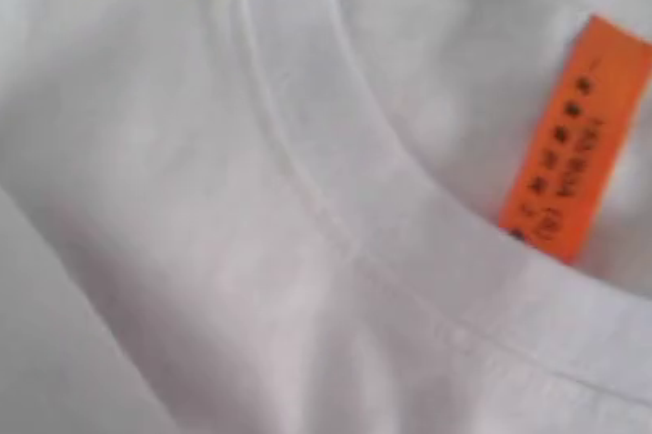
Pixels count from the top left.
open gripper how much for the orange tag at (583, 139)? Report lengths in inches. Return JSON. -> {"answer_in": 0.6}
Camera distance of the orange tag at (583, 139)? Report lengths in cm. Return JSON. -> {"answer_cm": 14.9}
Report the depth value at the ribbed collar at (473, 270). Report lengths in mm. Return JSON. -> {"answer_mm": 148}
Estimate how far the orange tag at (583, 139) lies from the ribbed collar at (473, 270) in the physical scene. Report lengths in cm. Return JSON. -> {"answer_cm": 3.2}
